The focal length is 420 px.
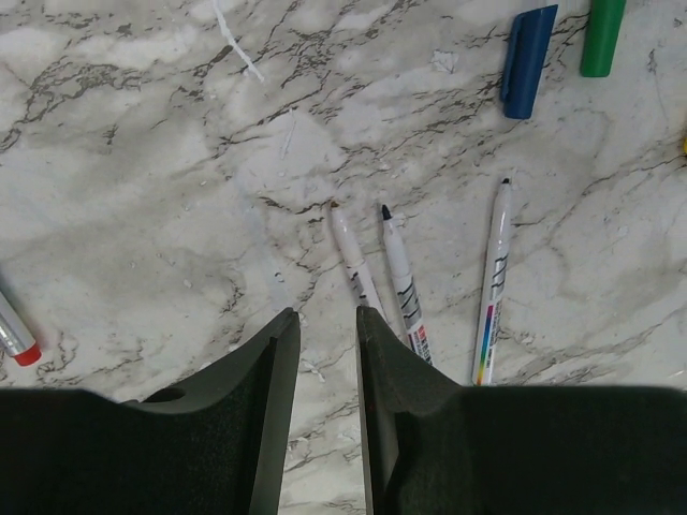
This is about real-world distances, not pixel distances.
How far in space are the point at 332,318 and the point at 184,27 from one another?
0.14 metres

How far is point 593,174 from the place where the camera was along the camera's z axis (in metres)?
0.21

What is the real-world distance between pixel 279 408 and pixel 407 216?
116mm

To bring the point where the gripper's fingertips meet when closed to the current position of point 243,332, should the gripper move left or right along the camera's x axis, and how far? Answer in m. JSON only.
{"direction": "left", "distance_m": 0.043}

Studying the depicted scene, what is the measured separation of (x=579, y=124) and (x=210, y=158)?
16.4cm

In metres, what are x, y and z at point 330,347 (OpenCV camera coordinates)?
(-0.009, 0.044, 0.219)

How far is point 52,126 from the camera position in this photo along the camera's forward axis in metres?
0.15

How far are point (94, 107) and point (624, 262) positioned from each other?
26.8 cm

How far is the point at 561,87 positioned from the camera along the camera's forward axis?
18.2cm

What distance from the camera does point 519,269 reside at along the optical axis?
0.732 ft

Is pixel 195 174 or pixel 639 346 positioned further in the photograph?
pixel 639 346

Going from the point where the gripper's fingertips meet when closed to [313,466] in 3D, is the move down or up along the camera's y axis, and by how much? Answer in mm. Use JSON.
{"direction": "down", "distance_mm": 107}

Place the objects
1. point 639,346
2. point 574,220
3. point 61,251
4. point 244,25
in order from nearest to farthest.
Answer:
point 244,25
point 61,251
point 574,220
point 639,346

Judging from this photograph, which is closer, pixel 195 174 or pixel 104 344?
pixel 195 174

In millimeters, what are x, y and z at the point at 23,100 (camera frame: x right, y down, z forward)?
(-111, -56, 143)

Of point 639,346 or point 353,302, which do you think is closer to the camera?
point 353,302

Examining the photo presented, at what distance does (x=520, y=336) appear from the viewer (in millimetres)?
246

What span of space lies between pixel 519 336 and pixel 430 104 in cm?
14.6

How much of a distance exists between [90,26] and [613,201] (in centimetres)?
24.0

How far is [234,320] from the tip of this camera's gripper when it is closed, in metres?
0.07

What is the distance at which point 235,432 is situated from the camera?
0.210 feet

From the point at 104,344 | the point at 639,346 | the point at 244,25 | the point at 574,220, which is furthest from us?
the point at 639,346

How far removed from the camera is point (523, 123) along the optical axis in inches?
7.32

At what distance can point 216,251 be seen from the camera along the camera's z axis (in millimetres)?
182

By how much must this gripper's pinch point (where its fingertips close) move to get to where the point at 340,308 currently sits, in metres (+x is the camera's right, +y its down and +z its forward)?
(0.004, 0.004, 0.061)

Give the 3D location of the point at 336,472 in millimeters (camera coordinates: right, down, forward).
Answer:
(-7, 133, 267)

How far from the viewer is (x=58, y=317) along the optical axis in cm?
18.1
